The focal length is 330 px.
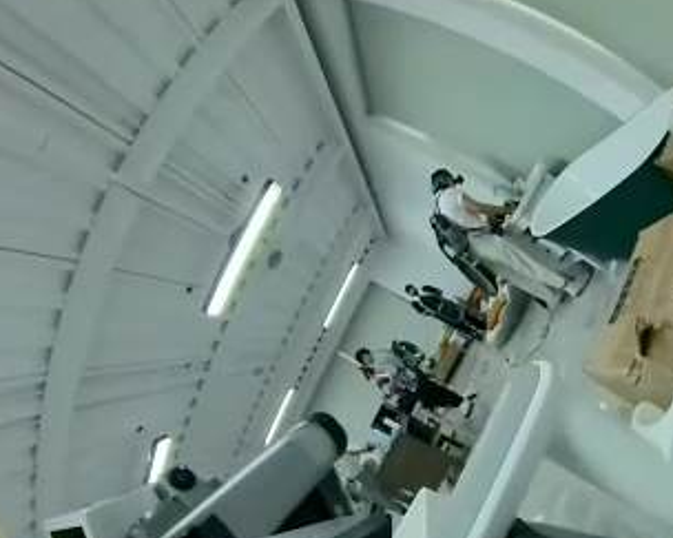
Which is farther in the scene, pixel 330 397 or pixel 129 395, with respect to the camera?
pixel 330 397

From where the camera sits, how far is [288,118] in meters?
3.018

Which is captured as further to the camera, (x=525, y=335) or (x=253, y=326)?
(x=253, y=326)

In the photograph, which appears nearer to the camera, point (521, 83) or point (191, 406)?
point (521, 83)

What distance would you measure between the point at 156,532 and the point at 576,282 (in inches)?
107.63

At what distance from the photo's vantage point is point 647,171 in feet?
3.101

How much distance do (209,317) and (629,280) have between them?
331.4cm

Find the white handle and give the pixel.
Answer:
(446, 534)

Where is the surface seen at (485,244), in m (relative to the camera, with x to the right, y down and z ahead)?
(1.100, -0.221, 2.393)

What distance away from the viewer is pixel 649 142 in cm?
96.6

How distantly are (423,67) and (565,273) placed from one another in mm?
1873

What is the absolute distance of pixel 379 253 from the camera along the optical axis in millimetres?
5622

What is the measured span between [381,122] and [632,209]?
2.646 meters

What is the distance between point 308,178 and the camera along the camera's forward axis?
3.653 meters

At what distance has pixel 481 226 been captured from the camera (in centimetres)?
241.1

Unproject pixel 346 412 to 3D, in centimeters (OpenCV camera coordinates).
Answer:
(8.4, 238.6, 535.9)

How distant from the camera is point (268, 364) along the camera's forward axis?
494.9 centimetres

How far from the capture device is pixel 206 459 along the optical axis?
410.4 centimetres
